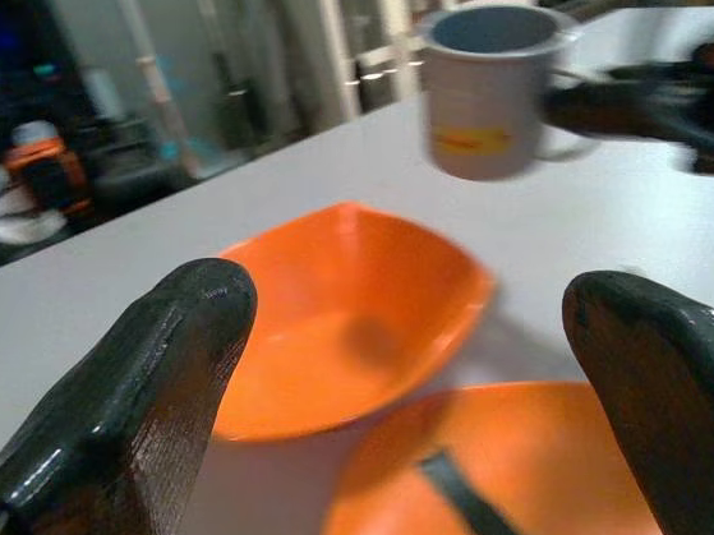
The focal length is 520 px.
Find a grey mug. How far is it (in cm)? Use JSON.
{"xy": [488, 88], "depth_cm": 26.5}
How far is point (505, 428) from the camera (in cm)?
25.4
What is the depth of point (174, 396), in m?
0.067
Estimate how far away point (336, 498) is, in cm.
24.1
